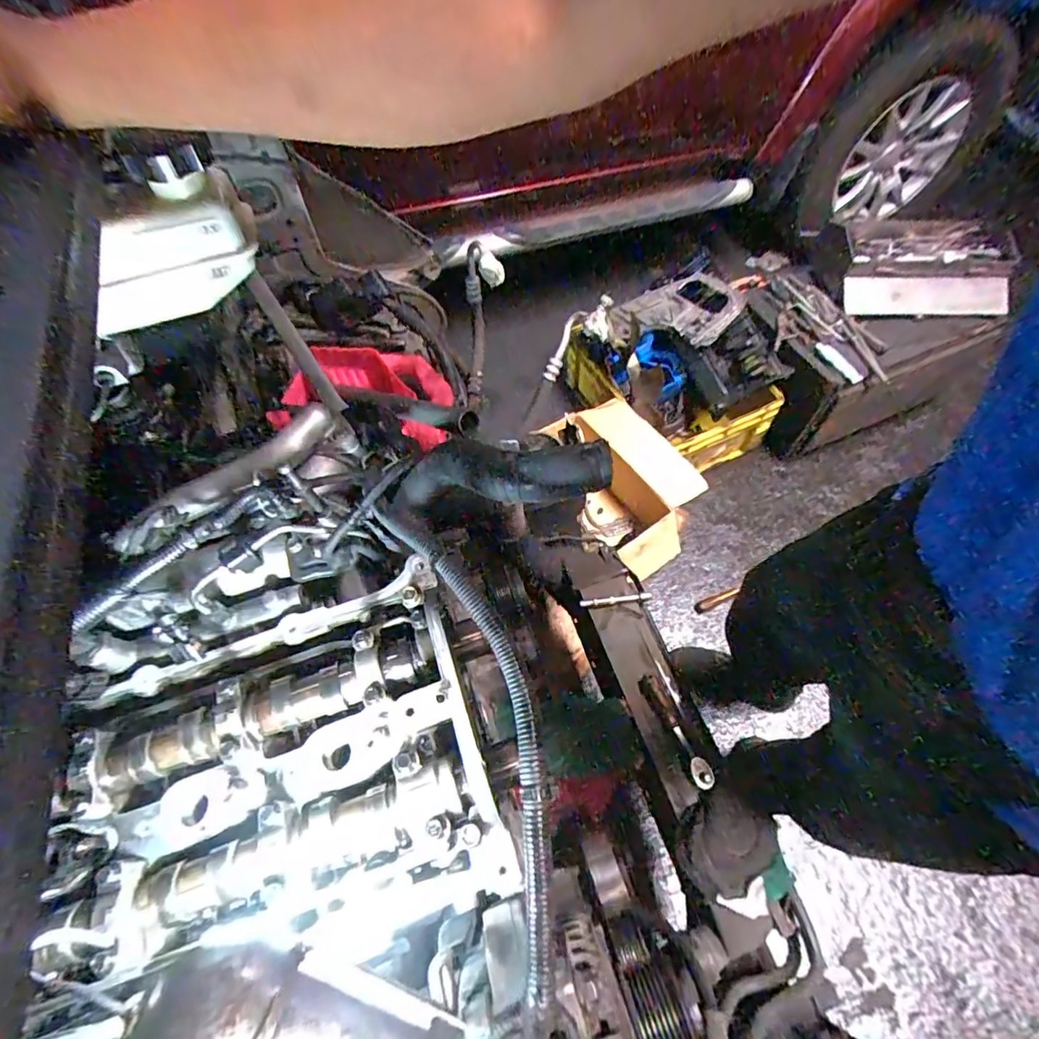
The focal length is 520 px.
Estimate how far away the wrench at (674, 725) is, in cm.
81.8
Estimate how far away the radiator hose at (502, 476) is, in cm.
46.7
